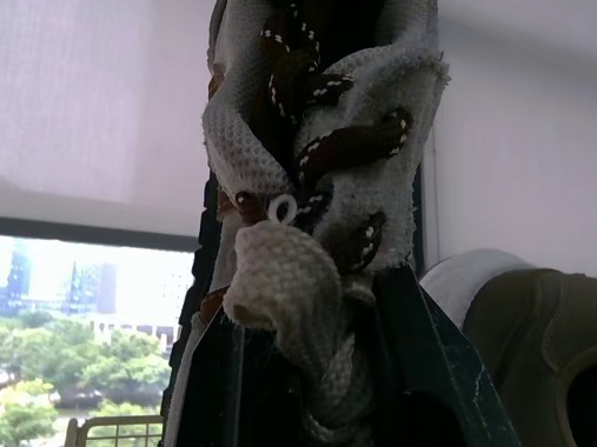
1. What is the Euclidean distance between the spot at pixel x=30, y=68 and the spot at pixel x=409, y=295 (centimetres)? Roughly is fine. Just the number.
105
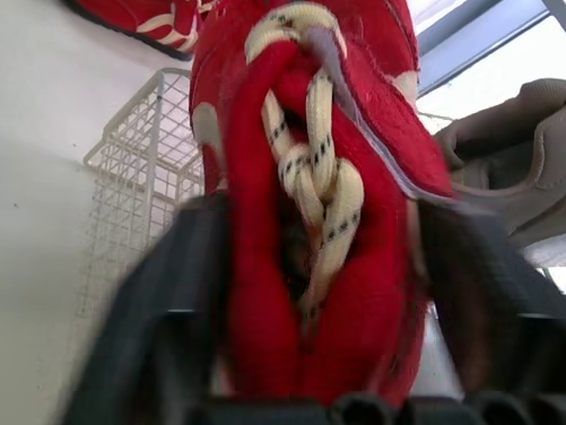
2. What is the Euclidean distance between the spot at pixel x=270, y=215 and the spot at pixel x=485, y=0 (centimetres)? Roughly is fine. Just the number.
134
